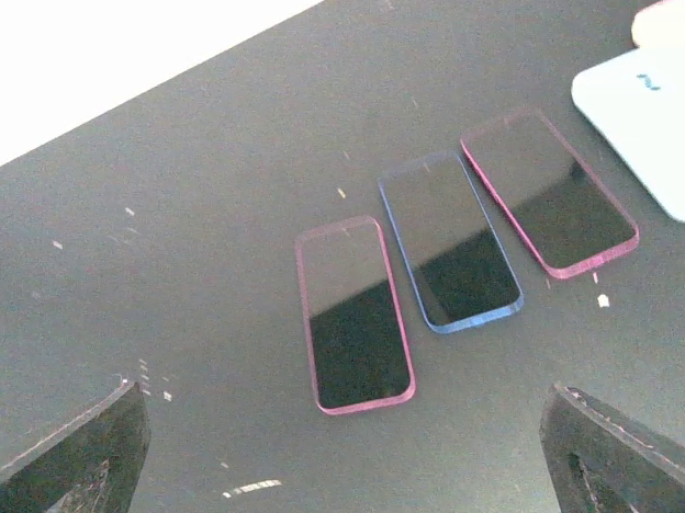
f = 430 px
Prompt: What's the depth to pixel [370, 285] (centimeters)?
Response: 34.1 centimeters

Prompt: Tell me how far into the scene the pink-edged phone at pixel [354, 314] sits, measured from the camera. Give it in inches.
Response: 13.1 inches

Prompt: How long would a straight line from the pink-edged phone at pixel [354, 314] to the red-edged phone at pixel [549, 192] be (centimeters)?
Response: 17.9 centimeters

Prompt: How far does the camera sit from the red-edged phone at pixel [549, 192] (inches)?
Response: 13.2 inches

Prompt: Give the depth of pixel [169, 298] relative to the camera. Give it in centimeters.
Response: 38.1 centimeters

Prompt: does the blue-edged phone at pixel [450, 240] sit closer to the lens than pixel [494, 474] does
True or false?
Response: False

